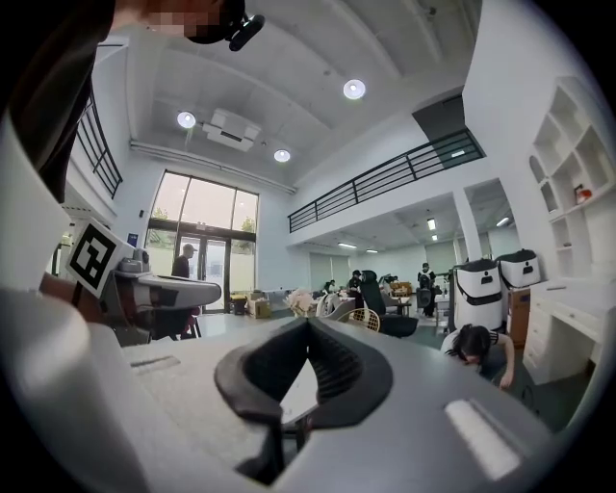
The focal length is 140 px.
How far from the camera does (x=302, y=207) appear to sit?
5.36m

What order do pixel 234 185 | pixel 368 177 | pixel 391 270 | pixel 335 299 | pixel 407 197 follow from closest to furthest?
pixel 335 299 → pixel 407 197 → pixel 368 177 → pixel 234 185 → pixel 391 270

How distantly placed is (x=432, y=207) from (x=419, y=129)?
197.8 cm

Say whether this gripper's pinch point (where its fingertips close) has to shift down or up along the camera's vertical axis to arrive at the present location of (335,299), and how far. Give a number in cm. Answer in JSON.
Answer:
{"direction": "down", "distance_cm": 62.0}

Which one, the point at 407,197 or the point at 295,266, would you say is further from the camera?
the point at 295,266

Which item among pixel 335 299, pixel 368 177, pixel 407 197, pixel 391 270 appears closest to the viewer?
pixel 335 299

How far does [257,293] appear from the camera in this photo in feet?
14.31

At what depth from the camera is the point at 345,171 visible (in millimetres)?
4138

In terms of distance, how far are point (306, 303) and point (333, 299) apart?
51.09 inches

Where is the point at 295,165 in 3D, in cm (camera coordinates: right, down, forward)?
(-60.4, -359.2, 589.7)

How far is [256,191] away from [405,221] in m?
5.43

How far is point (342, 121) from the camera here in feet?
13.03

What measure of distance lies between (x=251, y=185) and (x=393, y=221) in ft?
17.11

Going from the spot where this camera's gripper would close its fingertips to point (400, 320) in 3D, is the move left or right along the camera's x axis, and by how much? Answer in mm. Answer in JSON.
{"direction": "right", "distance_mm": 1034}

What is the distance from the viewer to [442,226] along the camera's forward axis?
3.98 m

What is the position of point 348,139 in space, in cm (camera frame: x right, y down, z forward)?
(125.3, -337.5, 387.5)

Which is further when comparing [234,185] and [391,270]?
[391,270]

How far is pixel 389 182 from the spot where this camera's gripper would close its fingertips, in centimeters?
390.6

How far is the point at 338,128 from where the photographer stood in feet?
13.55

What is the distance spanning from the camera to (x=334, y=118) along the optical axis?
388.6 centimetres

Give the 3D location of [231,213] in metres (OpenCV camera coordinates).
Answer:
(-2.817, -1.230, 4.891)

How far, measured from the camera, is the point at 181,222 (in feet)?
12.31

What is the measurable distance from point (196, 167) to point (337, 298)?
5901 mm

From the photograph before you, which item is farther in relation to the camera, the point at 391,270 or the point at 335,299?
the point at 391,270

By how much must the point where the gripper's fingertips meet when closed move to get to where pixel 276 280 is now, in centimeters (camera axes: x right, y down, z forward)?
(-117.9, 119.5, 514.9)

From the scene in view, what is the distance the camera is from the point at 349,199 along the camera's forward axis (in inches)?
152.18

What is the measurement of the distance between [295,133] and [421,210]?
186.12 inches
